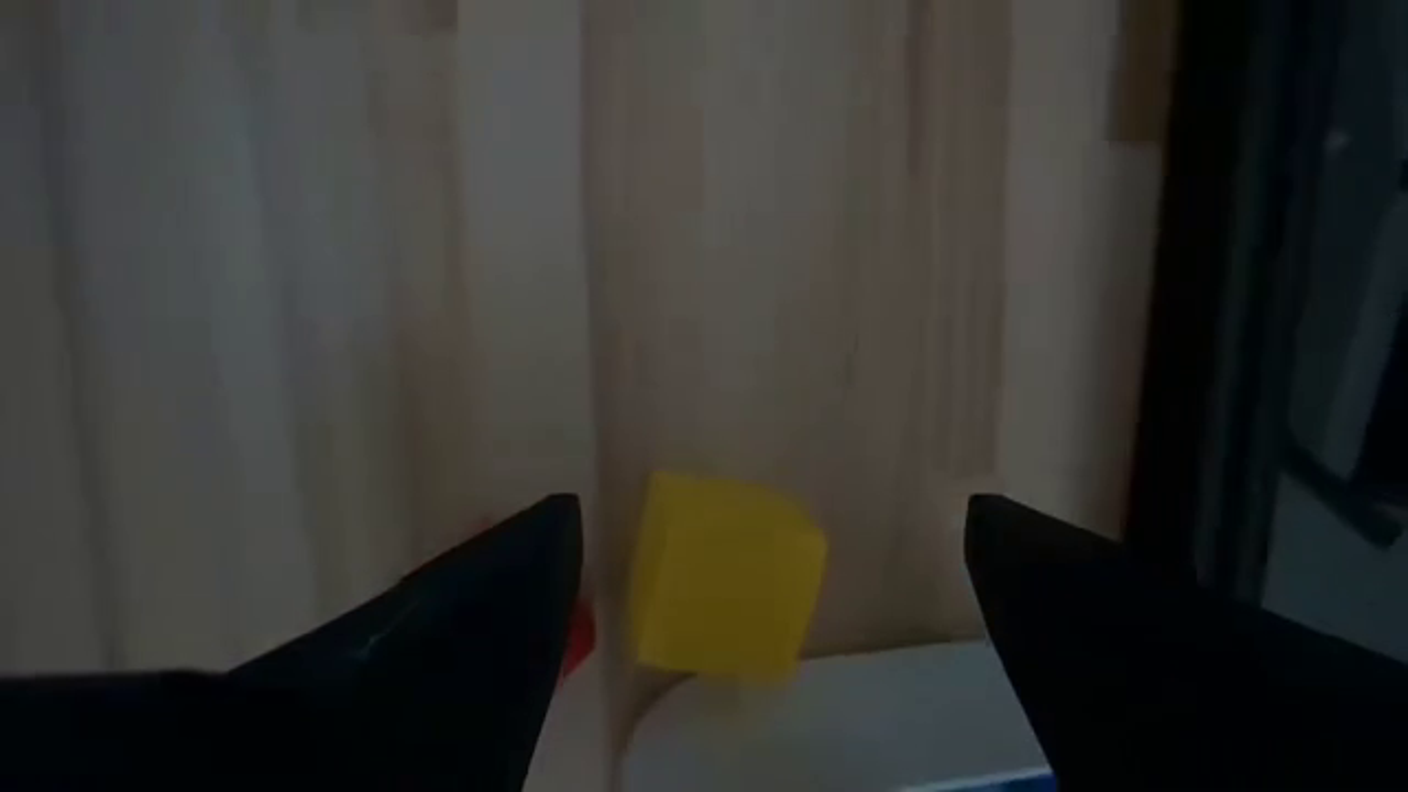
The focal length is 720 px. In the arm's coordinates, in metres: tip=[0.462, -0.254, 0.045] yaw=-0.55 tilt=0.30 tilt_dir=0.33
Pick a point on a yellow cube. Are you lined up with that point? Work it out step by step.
Yellow cube: at (731, 551)
Where the gripper would land: (716, 453)
Gap right in the image ≈ -0.003 m
Gap up in the image ≈ -0.012 m
Image right, in the arm's axes = (cos(yaw), sin(yaw)) = (cos(-0.55), sin(-0.55)) = (0.853, -0.523)
Image up, in the arm's axes = (-sin(yaw), cos(yaw)) = (0.523, 0.853)
Move = gap right × image right + gap up × image up = -0.003 × (0.853, -0.523) + (-0.012) × (0.523, 0.853) = (-0.009, -0.009) m
New position = tip + move = (0.462, -0.254) + (-0.009, -0.009) = (0.453, -0.263) m
Length of the move = √((-0.009)² + (-0.009)²) = 0.013 m
Lined up (within 0.02 m)? 0.013 < 0.02, so yes
